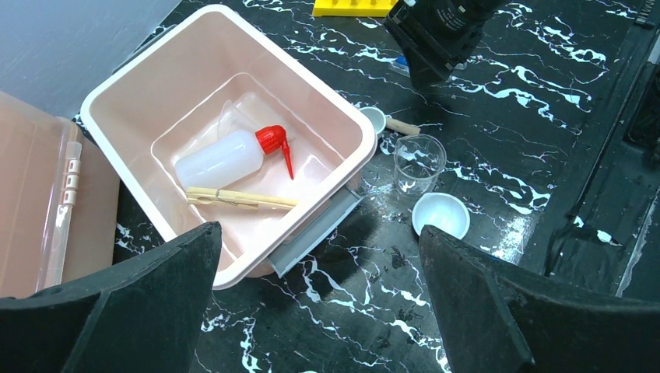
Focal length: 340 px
> How far does the camera sit from the spot at pixel (x=534, y=332), in cm?
6.8
> How far off is the spot at pixel (x=348, y=113) from the pink tub at (x=101, y=101), in cm?
29.0
> Nearer to camera: the spot at pixel (x=328, y=113), or the spot at pixel (x=324, y=205)?
spot at pixel (x=324, y=205)
> How do the spot at pixel (x=348, y=113) and the pink tub at (x=101, y=101) compare, which is closer to the camera?
spot at pixel (x=348, y=113)
